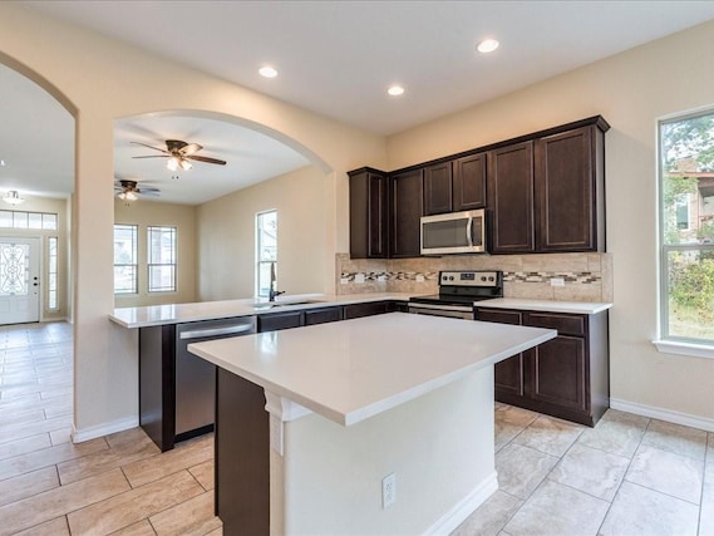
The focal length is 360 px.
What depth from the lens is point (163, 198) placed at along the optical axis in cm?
859

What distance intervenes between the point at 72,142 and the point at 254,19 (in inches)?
151

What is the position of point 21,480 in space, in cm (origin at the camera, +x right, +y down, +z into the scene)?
(-195, 124, 215)

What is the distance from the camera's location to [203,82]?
10.8ft

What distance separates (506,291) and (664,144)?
176cm

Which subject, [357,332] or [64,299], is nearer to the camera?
[357,332]

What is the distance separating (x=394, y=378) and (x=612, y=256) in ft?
9.38

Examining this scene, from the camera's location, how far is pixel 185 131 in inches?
176

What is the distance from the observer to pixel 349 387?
3.36ft

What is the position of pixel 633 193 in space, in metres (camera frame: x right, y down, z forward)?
(2.26, -0.60, 2.93)

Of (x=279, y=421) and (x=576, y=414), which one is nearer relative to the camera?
(x=279, y=421)

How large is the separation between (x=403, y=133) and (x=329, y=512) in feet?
14.8

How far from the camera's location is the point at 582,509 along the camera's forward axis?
1802mm

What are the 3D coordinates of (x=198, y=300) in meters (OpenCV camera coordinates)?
(-4.01, 0.83, 9.31)

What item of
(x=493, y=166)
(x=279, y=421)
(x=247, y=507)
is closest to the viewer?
(x=279, y=421)

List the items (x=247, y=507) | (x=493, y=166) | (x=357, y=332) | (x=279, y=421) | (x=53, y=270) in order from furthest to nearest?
(x=53, y=270) > (x=493, y=166) > (x=357, y=332) > (x=247, y=507) > (x=279, y=421)

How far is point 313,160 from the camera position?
433cm

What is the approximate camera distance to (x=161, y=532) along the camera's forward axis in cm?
170

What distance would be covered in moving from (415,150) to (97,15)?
3.33 m

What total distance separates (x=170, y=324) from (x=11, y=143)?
4.50 m

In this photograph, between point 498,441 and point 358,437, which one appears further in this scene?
point 498,441

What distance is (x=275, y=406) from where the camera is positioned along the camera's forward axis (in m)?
1.13

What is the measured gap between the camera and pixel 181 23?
2621 millimetres
